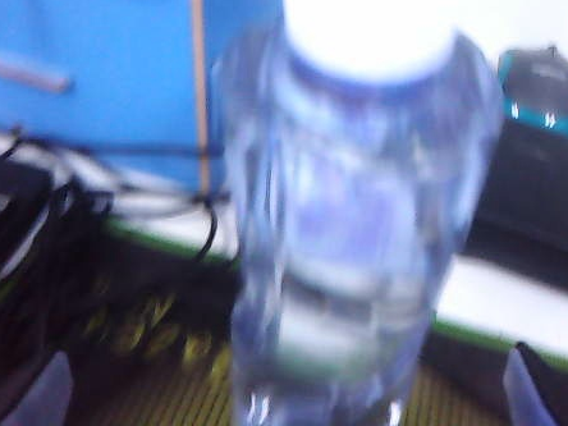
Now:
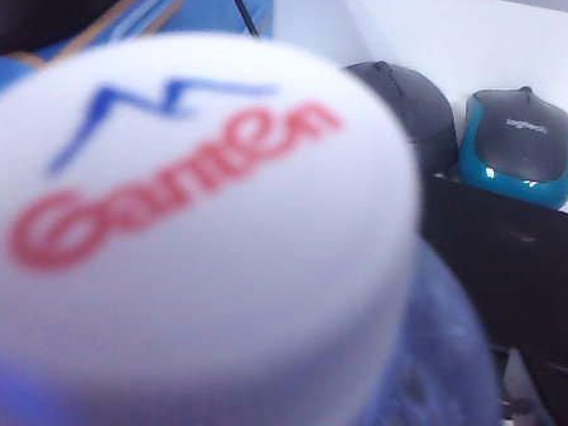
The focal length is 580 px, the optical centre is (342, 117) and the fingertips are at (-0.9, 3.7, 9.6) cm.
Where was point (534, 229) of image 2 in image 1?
[547, 149]
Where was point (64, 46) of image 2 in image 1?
out of view
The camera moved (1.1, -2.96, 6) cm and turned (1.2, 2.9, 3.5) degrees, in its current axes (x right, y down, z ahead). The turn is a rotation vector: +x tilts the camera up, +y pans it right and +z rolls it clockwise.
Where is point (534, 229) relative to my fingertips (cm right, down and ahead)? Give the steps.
Same point in image 1: (547, 149)
Lens distortion: small
Without the rotation = (547, 149) rotated by (-1.2, -2.9, -3.5) degrees = (517, 149)
Shift in y = 149 − 229 = -80 px
Pixels from centre = 149 − 117 = 32 px
Depth = (focal length × move down − pixels from centre × move ahead) ÷ shift = (580 × (-2.96) − 32 × 6) ÷ (-80) = (-1716.8 − 192) ÷ (-80) = -1908.8 ÷ (-80) = 23.9 cm
Right of the camera = (x − centre x) × depth ÷ focal length = (534 − 342) × 23.9 ÷ 580 = 7.9 cm
Down from the camera = (y − centre y) × depth ÷ focal length = (229 − 117) × 23.9 ÷ 580 = 4.6 cm
From the fingertips = (right, down, depth) − fingertips = (7.9, 4.6, 23.9) − (-0.9, 3.7, 9.6) = (8.8, 0.9, 14.3) cm
Is that point where the fingertips would close? no
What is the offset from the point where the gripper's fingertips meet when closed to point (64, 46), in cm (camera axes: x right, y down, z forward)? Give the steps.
Same point in image 1: out of view, so can't triangulate
Depth ≈ 16.8 cm
Right of the camera = (x − centre x) × depth ÷ focal length = (64 − 342) × 16.8 ÷ 580 = -8.1 cm
Down from the camera = (y − centre y) × depth ÷ focal length = (46 − 117) × 16.8 ÷ 580 = -2.1 cm
From the fingertips = (right, down, depth) − fingertips = (-8.1, -2.1, 16.8) − (-0.9, 3.7, 9.6) = (-7.2, -5.8, 7.2) cm
Is that point where the fingertips would close? no
